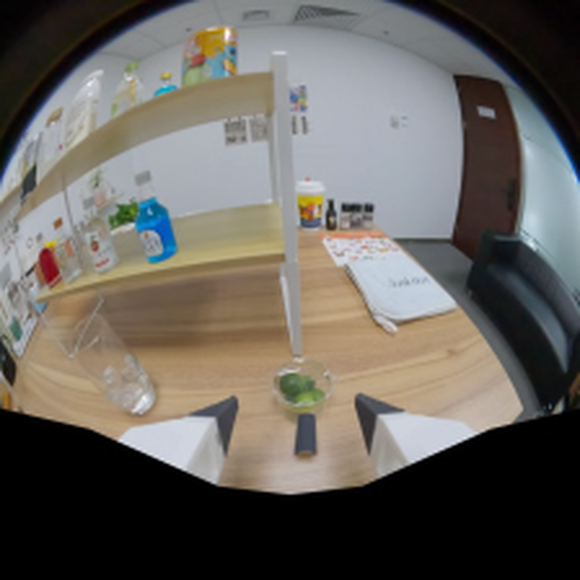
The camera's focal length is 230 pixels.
Give a pixel on a wooden table, and its distance along the optical axis in mm. Return JSON.

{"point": [428, 356], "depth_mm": 282}

please estimate depth for point (x=234, y=154)
Give it in mm. Return JSON.

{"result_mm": 1622}

